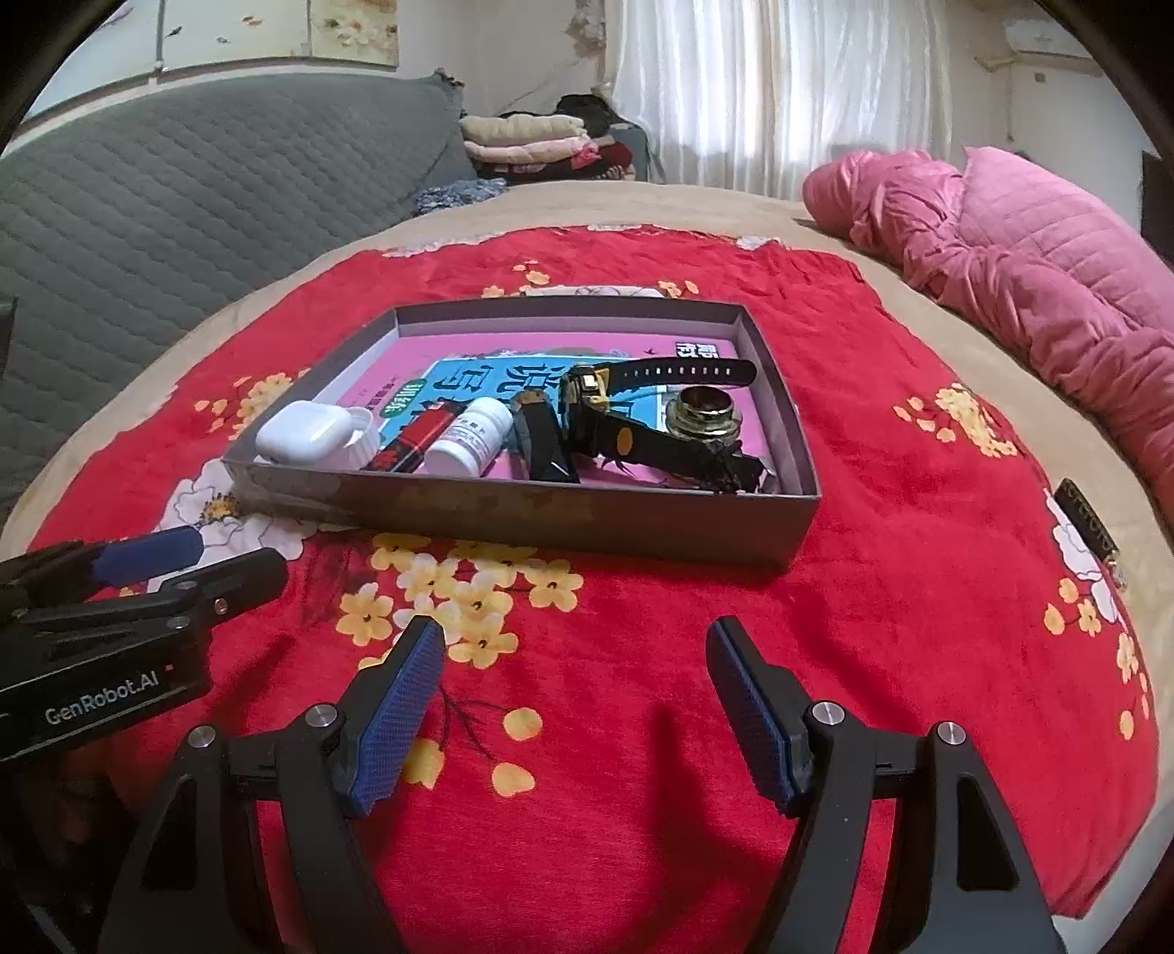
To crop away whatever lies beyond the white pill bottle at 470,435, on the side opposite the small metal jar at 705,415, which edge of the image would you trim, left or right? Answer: left
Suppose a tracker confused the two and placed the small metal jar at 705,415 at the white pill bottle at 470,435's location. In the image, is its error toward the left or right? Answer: left
